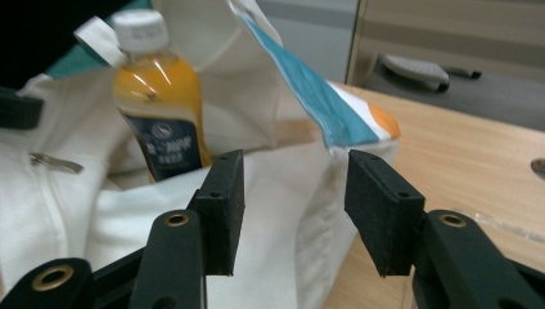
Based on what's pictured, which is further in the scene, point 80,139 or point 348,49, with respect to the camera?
point 348,49

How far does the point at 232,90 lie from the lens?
289mm

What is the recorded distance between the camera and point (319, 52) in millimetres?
1411

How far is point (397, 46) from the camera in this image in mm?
1249

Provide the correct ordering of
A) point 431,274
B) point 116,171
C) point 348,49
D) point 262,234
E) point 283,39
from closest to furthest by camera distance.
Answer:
point 431,274 < point 262,234 < point 116,171 < point 348,49 < point 283,39

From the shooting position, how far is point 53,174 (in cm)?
22.0

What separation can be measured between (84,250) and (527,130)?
50.4cm

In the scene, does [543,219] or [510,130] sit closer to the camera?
[543,219]

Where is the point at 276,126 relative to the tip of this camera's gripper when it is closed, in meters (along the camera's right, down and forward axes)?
(-0.003, -0.039, 0.193)

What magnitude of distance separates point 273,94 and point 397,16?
117.2 cm

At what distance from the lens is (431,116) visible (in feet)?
1.271

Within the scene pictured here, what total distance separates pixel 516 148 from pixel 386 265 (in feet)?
1.203

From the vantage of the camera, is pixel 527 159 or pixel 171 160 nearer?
pixel 171 160

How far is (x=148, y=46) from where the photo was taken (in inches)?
7.02

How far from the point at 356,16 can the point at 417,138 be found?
1.104 metres

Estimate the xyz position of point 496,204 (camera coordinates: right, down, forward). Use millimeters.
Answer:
(218, 47, 268)

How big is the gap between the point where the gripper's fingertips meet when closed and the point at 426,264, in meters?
0.056

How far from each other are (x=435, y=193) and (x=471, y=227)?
246mm

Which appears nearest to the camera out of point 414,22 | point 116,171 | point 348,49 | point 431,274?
point 431,274

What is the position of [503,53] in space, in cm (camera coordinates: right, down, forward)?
(89.3, -39.2, 106.7)

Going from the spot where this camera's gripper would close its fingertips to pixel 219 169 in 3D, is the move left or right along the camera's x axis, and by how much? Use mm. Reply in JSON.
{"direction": "left", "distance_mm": 26}

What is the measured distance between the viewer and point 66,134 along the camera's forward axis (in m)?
0.242

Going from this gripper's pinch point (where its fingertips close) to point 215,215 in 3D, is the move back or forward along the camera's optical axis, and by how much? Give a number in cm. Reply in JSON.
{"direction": "back", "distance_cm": 3.9}

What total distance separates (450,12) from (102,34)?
127.9cm

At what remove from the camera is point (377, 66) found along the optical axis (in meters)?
1.889

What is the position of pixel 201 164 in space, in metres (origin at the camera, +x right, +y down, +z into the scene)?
(-0.059, 0.007, 0.235)

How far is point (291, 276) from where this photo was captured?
0.184 meters
